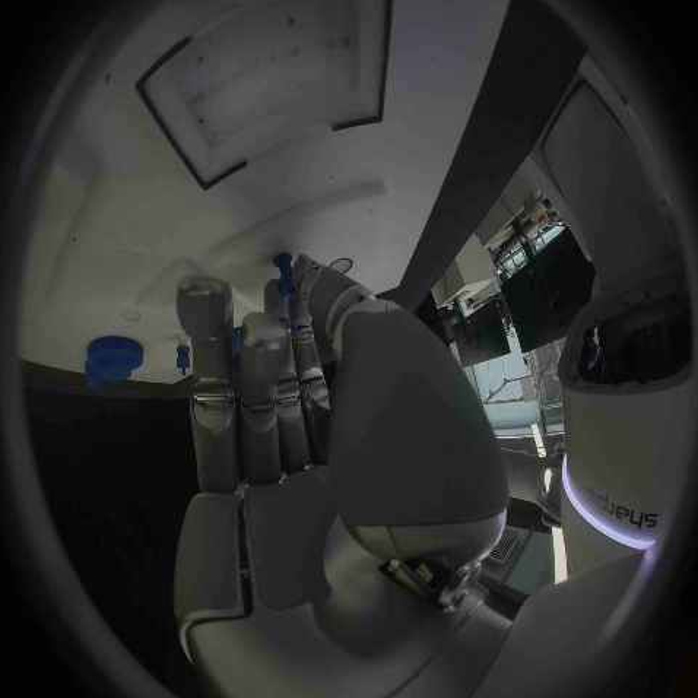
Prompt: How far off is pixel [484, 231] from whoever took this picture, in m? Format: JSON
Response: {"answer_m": 0.820}

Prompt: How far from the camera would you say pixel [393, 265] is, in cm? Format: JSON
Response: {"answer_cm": 20.5}

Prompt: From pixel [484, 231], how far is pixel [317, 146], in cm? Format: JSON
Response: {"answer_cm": 112.5}

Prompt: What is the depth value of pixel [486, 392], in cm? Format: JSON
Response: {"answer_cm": 303.7}

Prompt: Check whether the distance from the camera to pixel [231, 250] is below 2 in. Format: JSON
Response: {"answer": false}

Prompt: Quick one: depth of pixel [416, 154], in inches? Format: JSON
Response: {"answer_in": 3.4}

